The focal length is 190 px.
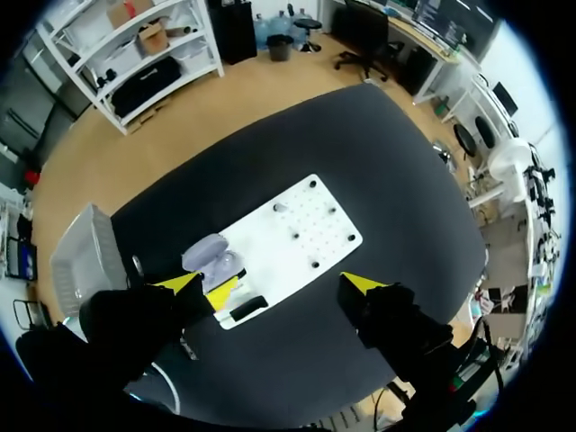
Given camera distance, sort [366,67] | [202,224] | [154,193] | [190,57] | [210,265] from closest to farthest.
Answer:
[210,265]
[202,224]
[154,193]
[190,57]
[366,67]

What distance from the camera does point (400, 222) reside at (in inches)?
13.16

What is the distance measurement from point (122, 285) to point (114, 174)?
1.600 meters

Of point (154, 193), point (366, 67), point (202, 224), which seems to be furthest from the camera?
point (366, 67)

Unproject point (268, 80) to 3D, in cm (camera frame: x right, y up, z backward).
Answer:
(-7.6, 118.6, -146.0)

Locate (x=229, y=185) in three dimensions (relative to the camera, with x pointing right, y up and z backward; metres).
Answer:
(-0.094, 0.047, -0.364)

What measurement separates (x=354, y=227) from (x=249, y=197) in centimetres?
20.2

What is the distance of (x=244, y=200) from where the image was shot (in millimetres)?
355

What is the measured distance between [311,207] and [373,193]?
13.8 centimetres

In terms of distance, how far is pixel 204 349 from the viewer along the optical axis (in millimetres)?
274

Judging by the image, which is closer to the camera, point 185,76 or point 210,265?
point 210,265

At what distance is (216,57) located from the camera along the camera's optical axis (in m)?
1.290

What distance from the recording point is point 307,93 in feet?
4.597

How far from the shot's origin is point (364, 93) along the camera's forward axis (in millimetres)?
436

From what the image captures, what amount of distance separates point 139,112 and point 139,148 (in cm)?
40.6

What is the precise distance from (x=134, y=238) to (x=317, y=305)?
0.407 metres

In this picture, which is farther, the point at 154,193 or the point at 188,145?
the point at 188,145

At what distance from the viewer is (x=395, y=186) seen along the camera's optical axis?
0.355 m

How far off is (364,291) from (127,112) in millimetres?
2130

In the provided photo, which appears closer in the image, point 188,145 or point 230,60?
point 188,145

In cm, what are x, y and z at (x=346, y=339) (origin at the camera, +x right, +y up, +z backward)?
(13.1, -24.3, -27.8)

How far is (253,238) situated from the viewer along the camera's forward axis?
1.074 feet

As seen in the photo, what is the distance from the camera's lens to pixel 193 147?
1.277 metres
